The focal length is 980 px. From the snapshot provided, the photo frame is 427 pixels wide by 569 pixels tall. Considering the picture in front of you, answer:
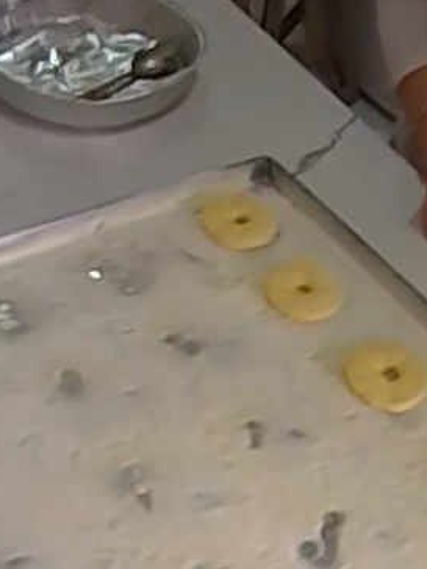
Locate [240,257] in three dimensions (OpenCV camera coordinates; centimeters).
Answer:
(2.0, -2.1, 75.9)

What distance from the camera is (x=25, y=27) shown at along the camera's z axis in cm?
97.1

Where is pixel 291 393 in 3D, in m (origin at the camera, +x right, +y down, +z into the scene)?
(0.053, 0.074, 0.667)

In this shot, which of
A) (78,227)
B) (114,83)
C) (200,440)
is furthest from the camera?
(114,83)

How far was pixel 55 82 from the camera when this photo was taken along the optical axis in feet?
3.09

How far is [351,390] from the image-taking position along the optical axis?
26.25 inches

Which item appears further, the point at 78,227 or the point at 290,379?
the point at 78,227

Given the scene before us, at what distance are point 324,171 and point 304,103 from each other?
0.07m

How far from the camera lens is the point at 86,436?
2.041 ft

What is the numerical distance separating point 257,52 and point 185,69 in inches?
4.75

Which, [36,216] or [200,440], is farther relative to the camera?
[36,216]

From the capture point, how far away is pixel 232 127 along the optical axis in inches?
35.07

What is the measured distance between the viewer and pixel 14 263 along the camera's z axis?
729mm

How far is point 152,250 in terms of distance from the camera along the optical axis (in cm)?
75.4

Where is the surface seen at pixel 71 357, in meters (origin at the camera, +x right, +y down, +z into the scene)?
(-0.098, 0.050, 0.672)

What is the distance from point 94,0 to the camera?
0.97m

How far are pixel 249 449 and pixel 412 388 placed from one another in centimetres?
12.5

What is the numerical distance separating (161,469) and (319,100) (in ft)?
1.43

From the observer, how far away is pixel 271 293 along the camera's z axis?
0.72 m

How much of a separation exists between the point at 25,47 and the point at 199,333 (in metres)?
0.40

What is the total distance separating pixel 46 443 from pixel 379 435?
0.712 ft

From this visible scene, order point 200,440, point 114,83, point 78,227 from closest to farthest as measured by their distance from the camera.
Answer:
point 200,440 → point 78,227 → point 114,83
